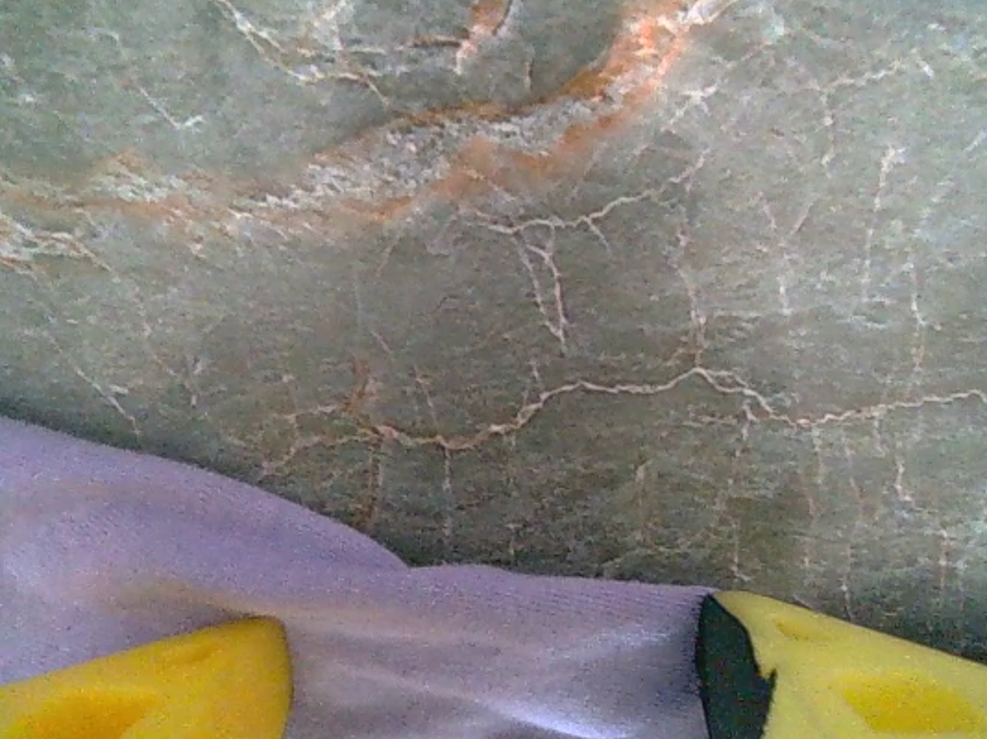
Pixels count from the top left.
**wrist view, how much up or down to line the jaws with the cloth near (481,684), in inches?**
0.2 inches down

